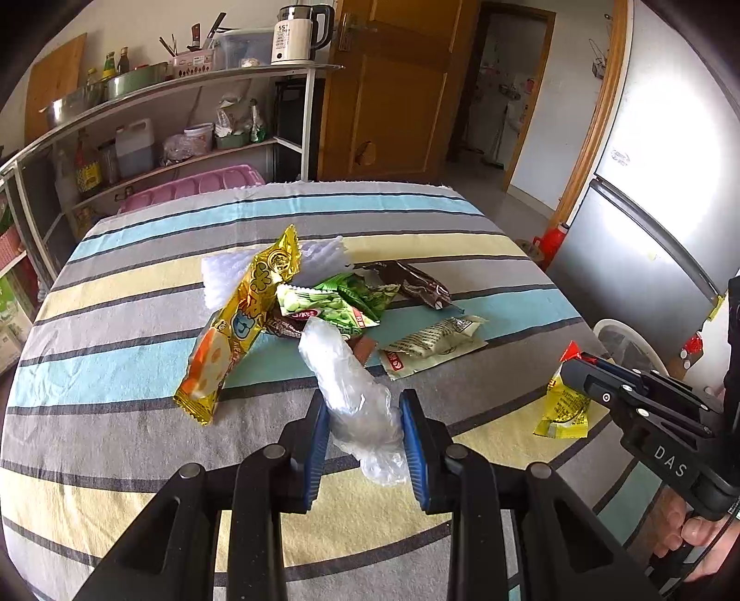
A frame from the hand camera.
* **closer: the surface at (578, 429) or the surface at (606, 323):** surface at (578, 429)
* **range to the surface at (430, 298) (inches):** 8
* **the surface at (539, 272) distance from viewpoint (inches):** 11
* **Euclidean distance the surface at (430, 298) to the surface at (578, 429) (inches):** 6
